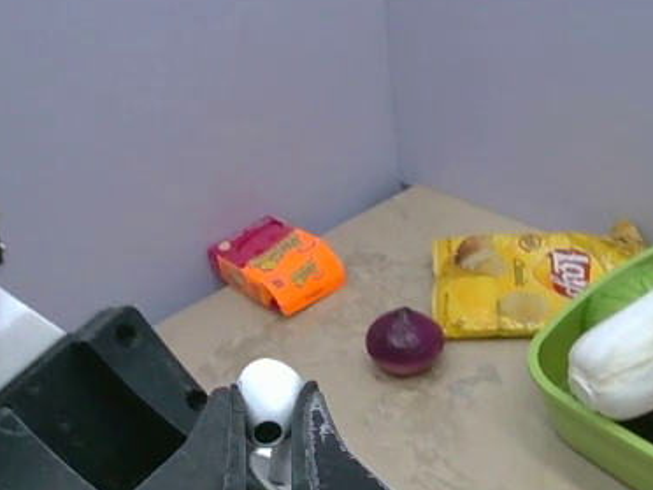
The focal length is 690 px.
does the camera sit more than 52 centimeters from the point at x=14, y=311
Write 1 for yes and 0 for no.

0

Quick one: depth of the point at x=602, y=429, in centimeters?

Around 51.0 centimeters.

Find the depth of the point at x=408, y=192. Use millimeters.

The point at x=408, y=192 sits about 1028 millimeters away.

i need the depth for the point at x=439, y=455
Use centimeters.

About 60.0 centimeters from the camera.

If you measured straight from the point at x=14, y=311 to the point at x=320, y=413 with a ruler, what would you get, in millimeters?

The distance is about 143 millimeters.

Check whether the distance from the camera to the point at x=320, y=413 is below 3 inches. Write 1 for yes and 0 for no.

0

